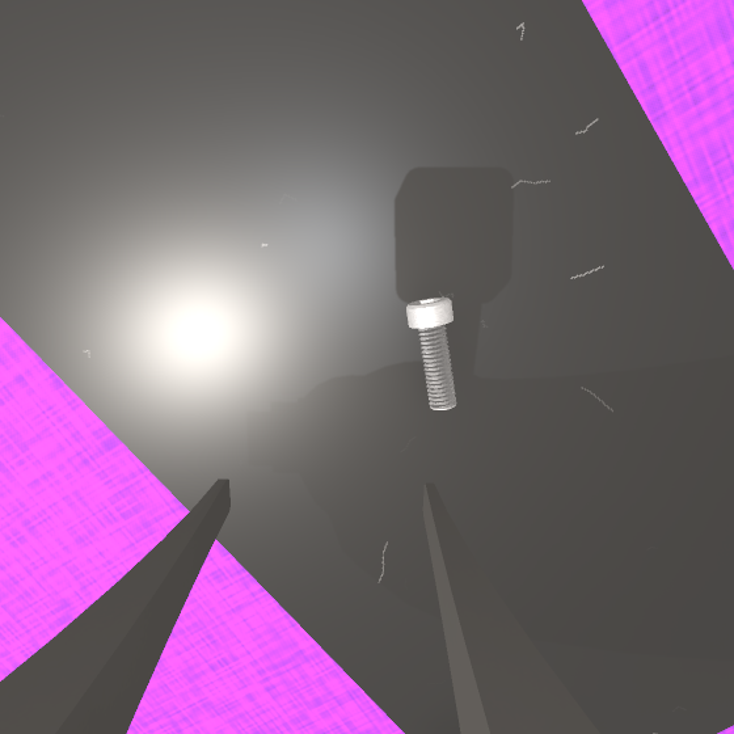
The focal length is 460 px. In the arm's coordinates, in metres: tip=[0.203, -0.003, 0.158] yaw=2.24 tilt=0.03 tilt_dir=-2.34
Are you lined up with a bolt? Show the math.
Bolt: at (434, 347)
Where the gripper would land: (345, 391)
Offset right in the image ≈ 0.037 m
Offset up in the image ≈ 0.024 m
Image right, in the arm's axes = (cos(yaw), sin(yaw)) = (cos(2.24), sin(2.24)) = (-0.620, 0.784)
Image up, in the arm's axes = (-sin(yaw), cos(yaw)) = (-0.784, -0.620)
Move = offset right × image right + offset up × image up = 0.037 × (-0.620, 0.784) + 0.024 × (-0.784, -0.620) = (-0.042, 0.014) m
Goal = tip + move = (0.203, -0.003) + (-0.042, 0.014) = (0.161, 0.011) m
Distance to move = √((-0.042)² + 0.014²) = 0.044 m
Lined up (within 0.02 m)? 0.044 ≥ 0.02, so no
